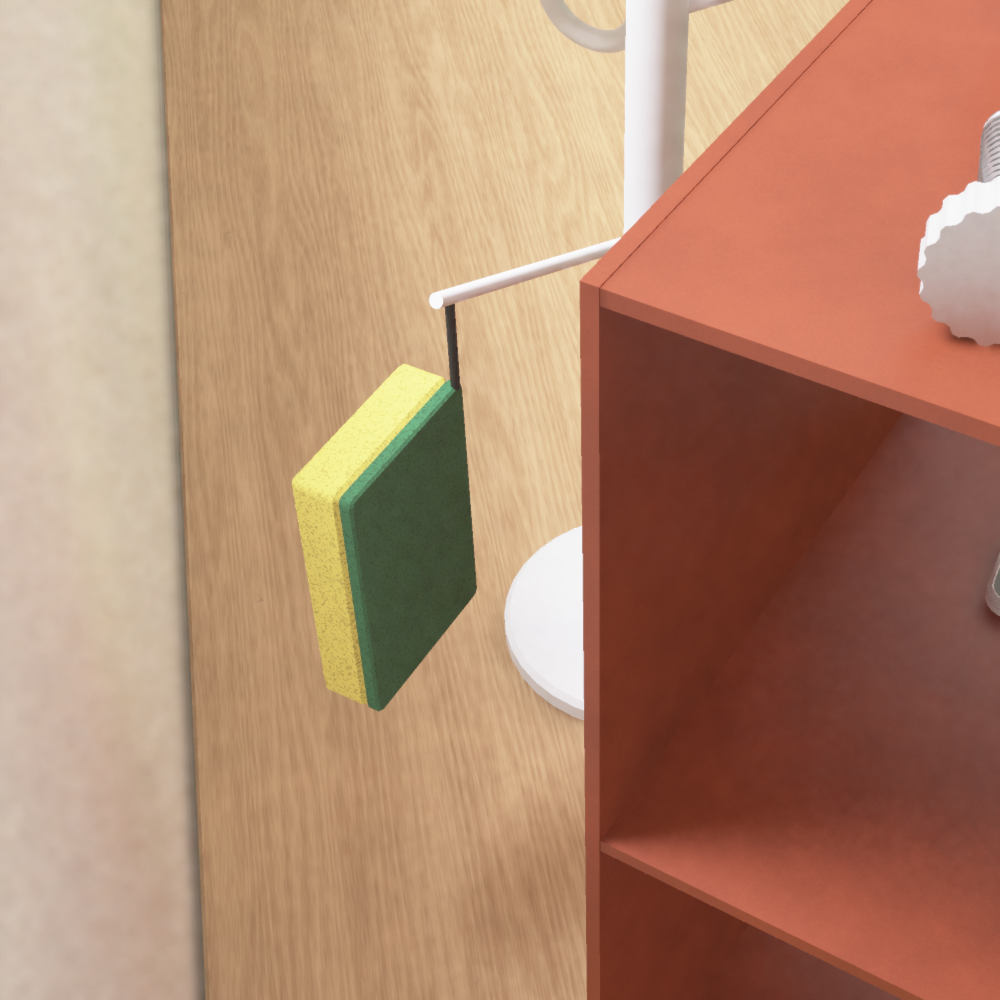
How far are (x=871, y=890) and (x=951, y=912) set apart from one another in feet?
0.08

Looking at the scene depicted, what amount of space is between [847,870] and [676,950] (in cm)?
16.5

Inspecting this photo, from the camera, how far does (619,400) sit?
18.45 inches

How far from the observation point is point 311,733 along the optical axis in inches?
36.02

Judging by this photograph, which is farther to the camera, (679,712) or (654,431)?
(679,712)

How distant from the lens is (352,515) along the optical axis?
63.2 centimetres

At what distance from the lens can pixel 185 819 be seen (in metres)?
0.87

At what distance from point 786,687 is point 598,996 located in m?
0.13

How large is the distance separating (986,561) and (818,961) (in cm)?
22.8

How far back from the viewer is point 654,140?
737 millimetres

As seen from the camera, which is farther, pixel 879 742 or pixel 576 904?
pixel 576 904

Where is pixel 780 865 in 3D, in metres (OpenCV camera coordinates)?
(0.089, 0.116, 0.578)

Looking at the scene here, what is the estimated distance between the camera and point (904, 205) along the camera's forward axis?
1.485 feet

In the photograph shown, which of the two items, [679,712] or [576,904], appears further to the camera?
[576,904]

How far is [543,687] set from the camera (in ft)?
3.01

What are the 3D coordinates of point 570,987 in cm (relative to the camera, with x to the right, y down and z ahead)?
(3.1, 21.5, 80.6)

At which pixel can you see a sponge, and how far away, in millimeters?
[388, 534], 661 millimeters

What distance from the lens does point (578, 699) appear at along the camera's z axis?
90.6 centimetres
